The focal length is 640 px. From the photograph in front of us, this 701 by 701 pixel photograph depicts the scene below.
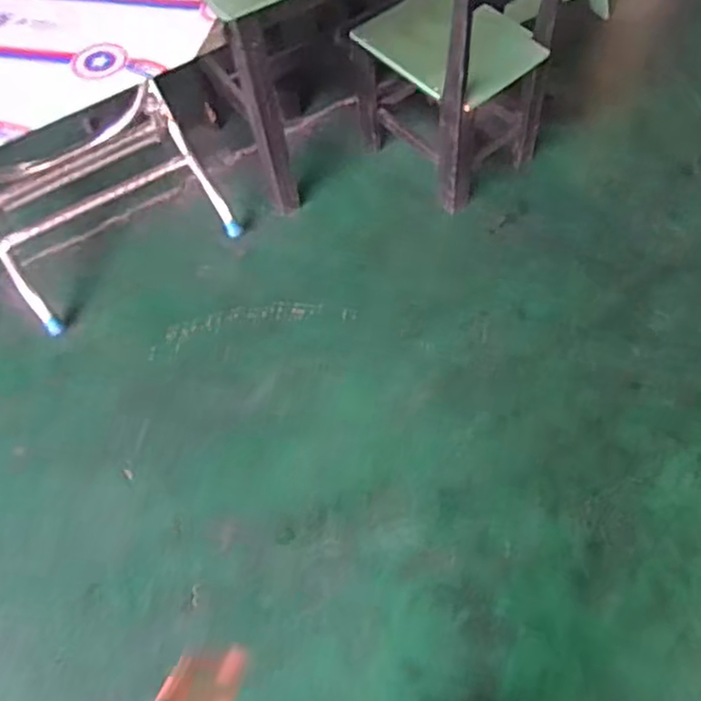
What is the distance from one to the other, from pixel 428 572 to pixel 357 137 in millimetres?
1208

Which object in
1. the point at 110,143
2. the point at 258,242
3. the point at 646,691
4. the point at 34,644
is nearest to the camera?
the point at 646,691

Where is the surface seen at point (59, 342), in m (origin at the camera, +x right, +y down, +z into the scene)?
(-0.695, -0.019, 1.642)

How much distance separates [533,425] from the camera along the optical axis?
1427 millimetres

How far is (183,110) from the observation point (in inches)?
73.74

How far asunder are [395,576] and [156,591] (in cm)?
49.6

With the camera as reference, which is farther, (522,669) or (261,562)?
(261,562)

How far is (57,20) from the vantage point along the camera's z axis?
4.563 feet

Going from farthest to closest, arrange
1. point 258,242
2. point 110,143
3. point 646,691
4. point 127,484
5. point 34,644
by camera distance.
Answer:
1. point 258,242
2. point 110,143
3. point 127,484
4. point 34,644
5. point 646,691

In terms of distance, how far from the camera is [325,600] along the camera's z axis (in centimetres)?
131.9

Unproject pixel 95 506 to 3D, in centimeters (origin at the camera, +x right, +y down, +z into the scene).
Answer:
(-54.8, 34.3, 147.8)

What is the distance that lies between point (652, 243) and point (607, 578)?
0.893m

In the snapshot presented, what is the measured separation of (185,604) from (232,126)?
134.5cm

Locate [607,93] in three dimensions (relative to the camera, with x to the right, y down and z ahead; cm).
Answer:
(88.7, -88.2, 209.4)

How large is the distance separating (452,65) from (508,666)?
122.2 cm

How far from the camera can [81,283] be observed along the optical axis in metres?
1.720

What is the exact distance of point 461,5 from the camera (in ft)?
3.923

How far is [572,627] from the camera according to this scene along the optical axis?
1235mm

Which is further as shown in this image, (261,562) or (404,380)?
(404,380)

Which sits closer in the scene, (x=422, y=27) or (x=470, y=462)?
(x=470, y=462)

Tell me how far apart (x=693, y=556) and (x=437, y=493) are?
550 millimetres

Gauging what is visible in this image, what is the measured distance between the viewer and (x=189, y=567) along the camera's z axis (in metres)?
1.389

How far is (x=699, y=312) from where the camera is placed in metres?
1.574
